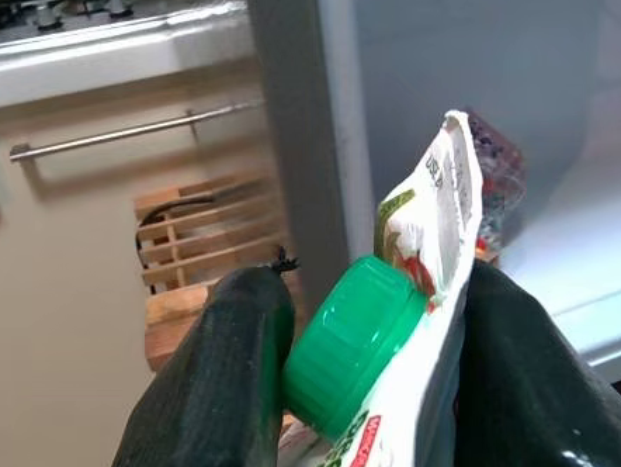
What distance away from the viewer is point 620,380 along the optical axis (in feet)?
1.09

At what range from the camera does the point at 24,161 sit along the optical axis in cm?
59.0

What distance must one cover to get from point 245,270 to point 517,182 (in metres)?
0.33

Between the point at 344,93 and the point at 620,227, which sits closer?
the point at 344,93

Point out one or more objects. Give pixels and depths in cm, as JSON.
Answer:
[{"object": "green cap", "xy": [351, 343], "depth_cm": 7.8}]

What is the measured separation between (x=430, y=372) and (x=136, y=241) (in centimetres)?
59.9

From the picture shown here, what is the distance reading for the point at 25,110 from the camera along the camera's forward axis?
56.6 centimetres

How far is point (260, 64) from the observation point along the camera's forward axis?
0.18 metres

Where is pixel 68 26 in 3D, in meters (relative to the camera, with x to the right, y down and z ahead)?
(-0.263, -0.225, 0.614)

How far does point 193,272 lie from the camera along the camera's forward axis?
495 mm

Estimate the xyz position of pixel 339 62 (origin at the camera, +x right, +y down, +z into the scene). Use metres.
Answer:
(0.009, -0.056, 0.187)

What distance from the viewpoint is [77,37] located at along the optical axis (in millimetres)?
583

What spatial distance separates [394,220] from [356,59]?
4.14 inches

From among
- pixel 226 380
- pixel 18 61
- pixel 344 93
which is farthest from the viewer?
pixel 18 61

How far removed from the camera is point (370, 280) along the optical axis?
8.3 cm

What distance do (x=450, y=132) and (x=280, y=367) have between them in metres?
0.04

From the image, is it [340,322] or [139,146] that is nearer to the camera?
[340,322]

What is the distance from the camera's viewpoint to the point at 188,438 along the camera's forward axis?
2.29 inches
